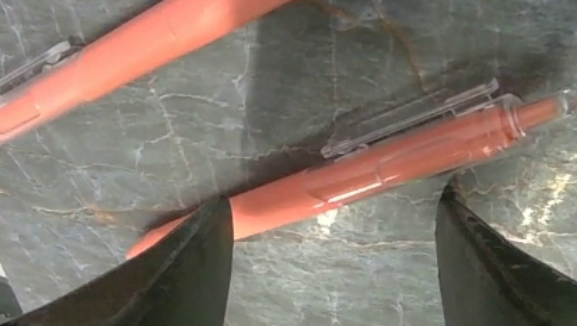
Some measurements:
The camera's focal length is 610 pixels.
Q1. Guess how far pixel x=496, y=139 is from the lens. I need it in inches.
A1. 4.6

Q2. Could you estimate how far pixel x=482, y=281 is from the camera, in inches?
A2. 3.6

Q3. depth from camera for pixel x=478, y=46
I need it in inches.
A3. 4.4

Q4. I need to know if pixel x=331, y=48 is closer than 10 inches to the camera. Answer yes or no.
A4. Yes

Q5. what depth is pixel x=531, y=266 at
I need it in inches.
A5. 3.8

